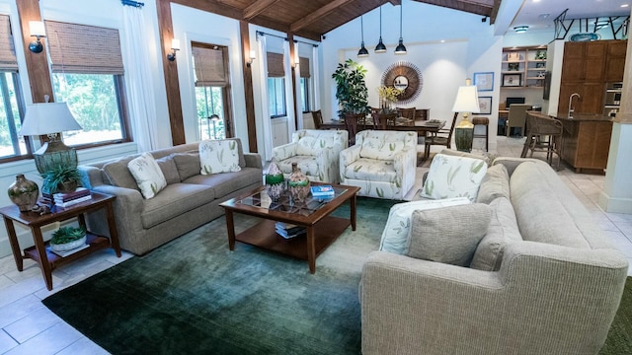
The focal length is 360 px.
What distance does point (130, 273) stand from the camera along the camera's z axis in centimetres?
300

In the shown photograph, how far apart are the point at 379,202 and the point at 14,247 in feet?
11.9

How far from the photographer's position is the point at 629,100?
148 inches

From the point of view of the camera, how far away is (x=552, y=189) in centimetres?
221

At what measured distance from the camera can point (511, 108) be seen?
9805 mm

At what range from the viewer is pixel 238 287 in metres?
2.73

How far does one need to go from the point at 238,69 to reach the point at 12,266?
4.44 metres

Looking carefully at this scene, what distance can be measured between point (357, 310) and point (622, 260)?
1469mm

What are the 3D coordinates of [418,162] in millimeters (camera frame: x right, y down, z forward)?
(1911, -286, 6820)

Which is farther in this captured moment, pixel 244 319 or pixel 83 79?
pixel 83 79

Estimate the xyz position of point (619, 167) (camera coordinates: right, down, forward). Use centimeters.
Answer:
(330, -11, 396)

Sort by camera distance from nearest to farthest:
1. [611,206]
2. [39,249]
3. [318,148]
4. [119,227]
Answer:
1. [39,249]
2. [119,227]
3. [611,206]
4. [318,148]

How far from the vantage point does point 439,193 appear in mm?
3162

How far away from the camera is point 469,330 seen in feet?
5.11

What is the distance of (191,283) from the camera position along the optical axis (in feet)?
9.23

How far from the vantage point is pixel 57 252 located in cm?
299

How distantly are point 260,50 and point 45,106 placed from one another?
447 cm

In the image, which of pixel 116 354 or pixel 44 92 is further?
pixel 44 92

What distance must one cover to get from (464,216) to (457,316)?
0.44 m

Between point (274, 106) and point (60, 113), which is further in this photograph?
point (274, 106)

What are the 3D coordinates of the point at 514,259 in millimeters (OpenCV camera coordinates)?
(777, 322, 1424)

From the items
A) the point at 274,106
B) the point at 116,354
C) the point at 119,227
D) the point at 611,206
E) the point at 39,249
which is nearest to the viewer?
the point at 116,354

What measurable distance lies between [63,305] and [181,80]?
3.65m
